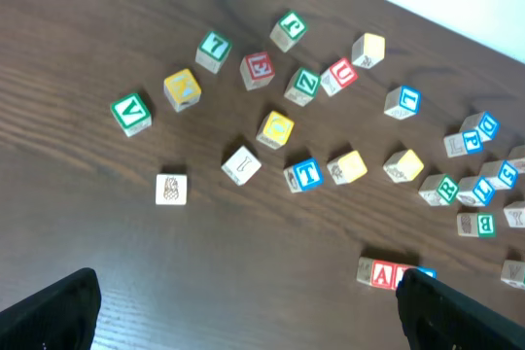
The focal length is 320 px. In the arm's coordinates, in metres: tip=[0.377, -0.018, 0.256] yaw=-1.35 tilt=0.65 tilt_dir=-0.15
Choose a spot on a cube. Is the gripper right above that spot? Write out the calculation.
Cube: pixel (240, 166)
Going straight down, the gripper lands at: (180, 239)
Error right in the picture ≈ 0.059 m
Error up in the picture ≈ 0.078 m
Picture right, in the arm's axes = (cos(yaw), sin(yaw)) = (cos(-1.35), sin(-1.35)) = (0.219, -0.976)
Picture up, in the arm's axes = (-sin(yaw), cos(yaw)) = (0.976, 0.219)
Move = error right · picture right + error up · picture up = 0.059 · (0.219, -0.976) + 0.078 · (0.976, 0.219) = (0.089, -0.041) m
Target = tip + move = (0.377, -0.018) + (0.089, -0.041) = (0.466, -0.059) m
Distance to move = √(0.089² + (-0.041)²) = 0.098 m
Lined up (within 0.02 m)? 0.098 ≥ 0.02, so no
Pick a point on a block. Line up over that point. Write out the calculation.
Block: pixel (182, 88)
Going straight down, the gripper lands at: (180, 239)
Error right in the picture ≈ -0.006 m
Error up in the picture ≈ 0.159 m
Picture right, in the arm's axes = (cos(yaw), sin(yaw)) = (cos(-1.35), sin(-1.35)) = (0.219, -0.976)
Picture up, in the arm's axes = (-sin(yaw), cos(yaw)) = (0.976, 0.219)
Move = error right · picture right + error up · picture up = -0.006 · (0.219, -0.976) + 0.159 · (0.976, 0.219) = (0.154, 0.041) m
Target = tip + move = (0.377, -0.018) + (0.154, 0.041) = (0.531, 0.023) m
Distance to move = √(0.154² + 0.041²) = 0.159 m
Lined up before moving (within 0.02 m)? 0.159 ≥ 0.02, so no
